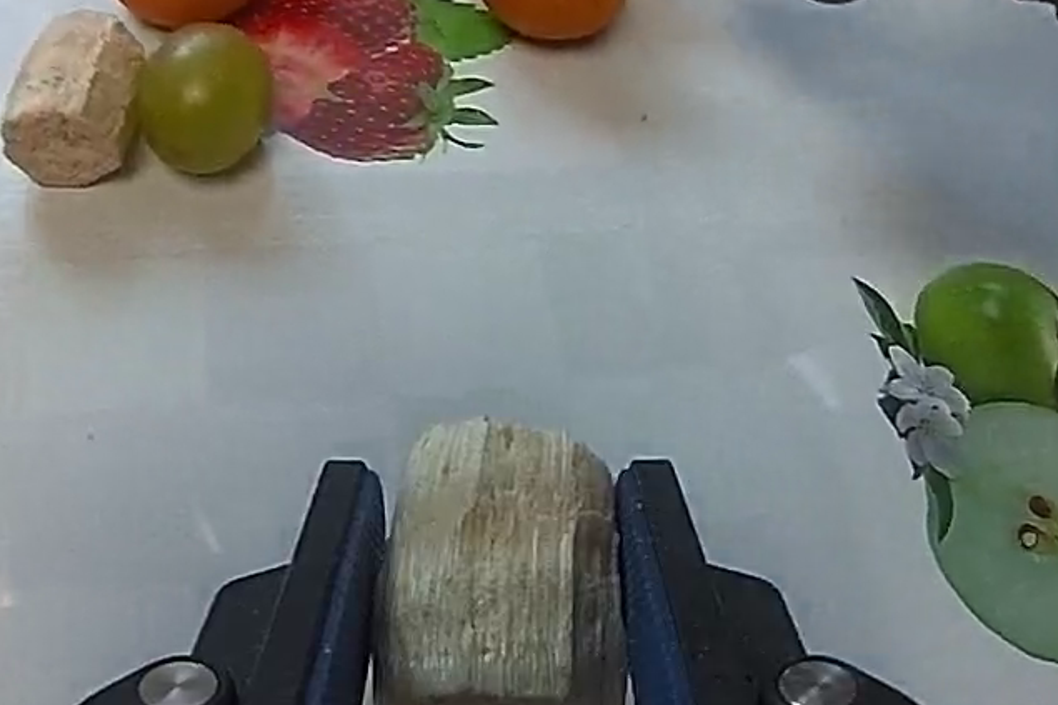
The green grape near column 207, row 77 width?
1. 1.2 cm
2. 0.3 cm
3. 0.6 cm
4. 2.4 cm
4
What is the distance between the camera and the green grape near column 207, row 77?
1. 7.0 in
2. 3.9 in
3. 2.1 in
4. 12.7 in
1
